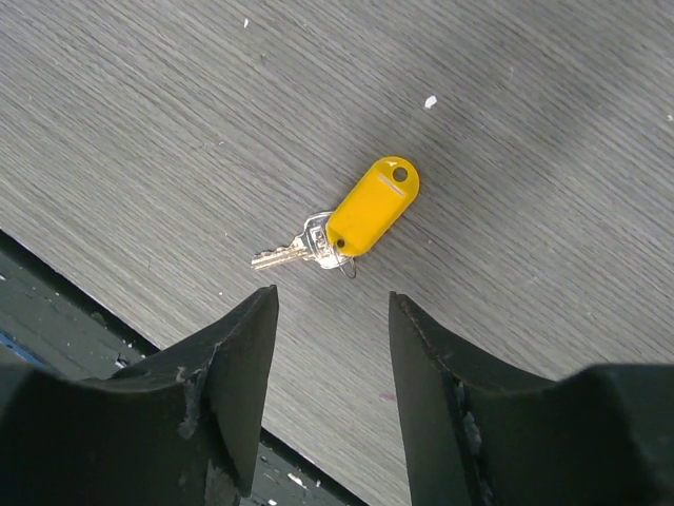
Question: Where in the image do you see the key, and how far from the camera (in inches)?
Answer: (x=282, y=254), 8 inches

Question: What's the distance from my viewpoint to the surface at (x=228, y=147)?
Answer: 7 inches

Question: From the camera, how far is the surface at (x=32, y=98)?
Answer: 8 inches

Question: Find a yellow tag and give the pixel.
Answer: (x=375, y=207)

